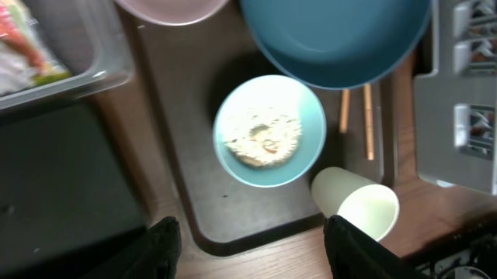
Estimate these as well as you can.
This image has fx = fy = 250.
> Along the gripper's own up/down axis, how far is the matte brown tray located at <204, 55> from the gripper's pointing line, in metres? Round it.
Up: 0.03 m.
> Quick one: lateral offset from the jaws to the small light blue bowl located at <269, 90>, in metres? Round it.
Right: 0.02 m.
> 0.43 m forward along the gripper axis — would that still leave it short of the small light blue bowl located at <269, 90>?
No.
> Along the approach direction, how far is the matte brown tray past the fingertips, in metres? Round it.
0.22 m.
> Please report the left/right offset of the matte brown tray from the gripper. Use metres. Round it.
Left: 0.05 m.
